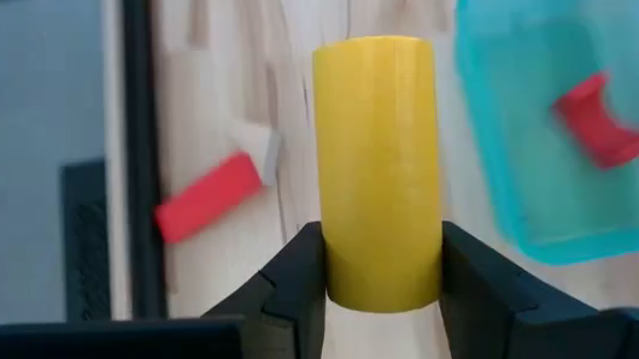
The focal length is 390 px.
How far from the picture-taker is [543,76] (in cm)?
29.0

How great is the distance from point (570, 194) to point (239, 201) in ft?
0.788

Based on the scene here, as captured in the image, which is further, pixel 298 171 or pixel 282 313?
pixel 298 171

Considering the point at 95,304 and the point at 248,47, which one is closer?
the point at 248,47

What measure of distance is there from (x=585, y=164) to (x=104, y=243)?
0.643 metres

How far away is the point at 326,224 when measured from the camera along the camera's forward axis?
92 mm

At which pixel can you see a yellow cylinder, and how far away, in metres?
(377, 171), 0.083 metres

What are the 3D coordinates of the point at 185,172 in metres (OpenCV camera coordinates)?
(-0.109, -0.005, 0.323)

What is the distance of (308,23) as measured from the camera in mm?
327

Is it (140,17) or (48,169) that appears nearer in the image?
(140,17)

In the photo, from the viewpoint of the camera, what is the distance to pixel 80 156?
131.2 centimetres

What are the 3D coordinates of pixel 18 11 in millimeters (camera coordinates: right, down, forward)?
(-1079, -605, 1439)

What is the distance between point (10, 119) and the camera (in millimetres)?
1379

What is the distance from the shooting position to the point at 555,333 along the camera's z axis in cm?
5.1

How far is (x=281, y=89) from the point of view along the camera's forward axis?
1.056 ft

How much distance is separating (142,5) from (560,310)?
38.1 cm

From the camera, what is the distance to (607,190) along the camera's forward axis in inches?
10.66

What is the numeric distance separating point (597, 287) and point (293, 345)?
0.284 metres
